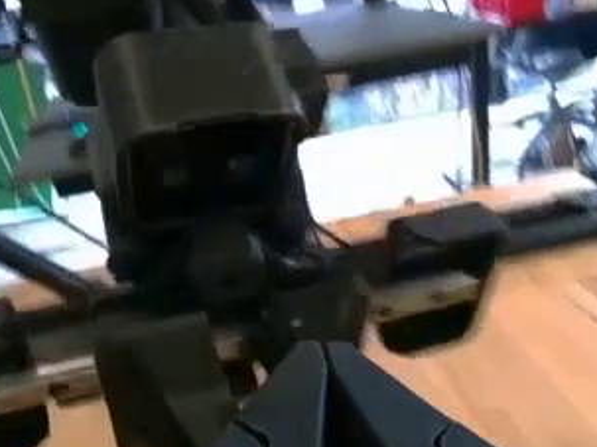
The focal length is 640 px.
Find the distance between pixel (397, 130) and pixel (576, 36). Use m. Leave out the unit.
1.007

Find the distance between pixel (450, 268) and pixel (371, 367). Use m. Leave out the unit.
0.126

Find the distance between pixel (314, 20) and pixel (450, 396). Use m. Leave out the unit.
0.976

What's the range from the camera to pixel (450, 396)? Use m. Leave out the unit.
0.472

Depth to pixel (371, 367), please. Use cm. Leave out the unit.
9.3

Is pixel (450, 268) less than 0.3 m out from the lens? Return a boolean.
True

